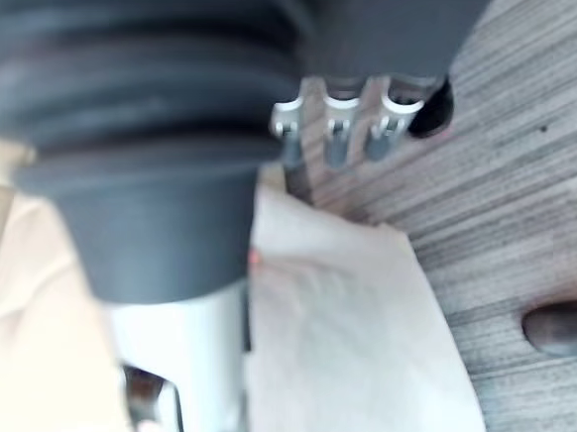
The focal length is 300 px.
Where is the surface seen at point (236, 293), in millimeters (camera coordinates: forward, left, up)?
(72, 13, -19)

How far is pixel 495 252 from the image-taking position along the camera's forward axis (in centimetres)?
45.1

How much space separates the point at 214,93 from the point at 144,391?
69 mm

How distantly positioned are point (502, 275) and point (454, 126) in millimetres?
279

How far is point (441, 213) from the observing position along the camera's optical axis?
0.514 meters

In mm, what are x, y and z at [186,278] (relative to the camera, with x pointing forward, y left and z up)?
(62, 21, -13)

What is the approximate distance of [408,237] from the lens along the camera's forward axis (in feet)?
1.746

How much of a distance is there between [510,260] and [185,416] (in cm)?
50.7

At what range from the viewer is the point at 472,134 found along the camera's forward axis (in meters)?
0.528

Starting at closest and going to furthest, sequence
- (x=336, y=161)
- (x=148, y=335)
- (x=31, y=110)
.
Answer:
(x=31, y=110) → (x=148, y=335) → (x=336, y=161)

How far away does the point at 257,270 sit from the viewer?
28.6 centimetres

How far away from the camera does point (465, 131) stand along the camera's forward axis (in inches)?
21.17

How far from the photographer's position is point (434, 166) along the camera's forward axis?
0.548 m

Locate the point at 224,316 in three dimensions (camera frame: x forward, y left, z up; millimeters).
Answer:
(70, 15, -24)

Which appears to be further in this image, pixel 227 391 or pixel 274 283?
pixel 274 283

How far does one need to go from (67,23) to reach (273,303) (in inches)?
9.81

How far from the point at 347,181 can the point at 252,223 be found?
1.976ft

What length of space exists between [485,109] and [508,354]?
0.402 meters

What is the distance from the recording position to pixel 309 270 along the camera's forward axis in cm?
30.2

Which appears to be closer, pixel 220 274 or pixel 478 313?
pixel 220 274

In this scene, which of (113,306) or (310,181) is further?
(310,181)

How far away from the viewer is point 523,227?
1.444 ft

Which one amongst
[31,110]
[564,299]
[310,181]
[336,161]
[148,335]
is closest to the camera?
[31,110]
